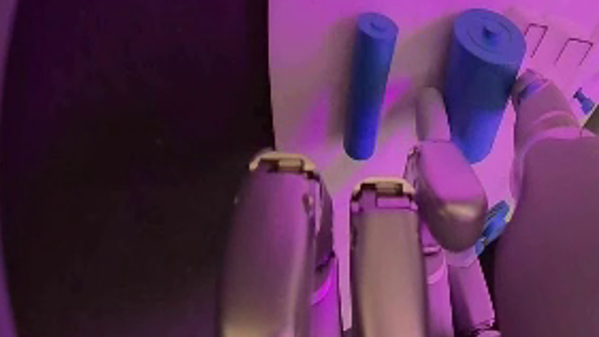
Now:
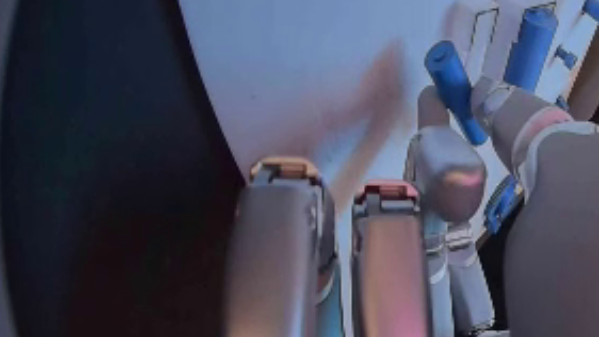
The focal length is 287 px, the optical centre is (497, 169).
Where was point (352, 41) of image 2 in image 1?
out of view
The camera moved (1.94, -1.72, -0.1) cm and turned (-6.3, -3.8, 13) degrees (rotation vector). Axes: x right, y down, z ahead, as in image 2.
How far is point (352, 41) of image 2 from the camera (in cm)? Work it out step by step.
Match in image 1: out of view, so can't triangulate
Depth ≈ 9.7 cm
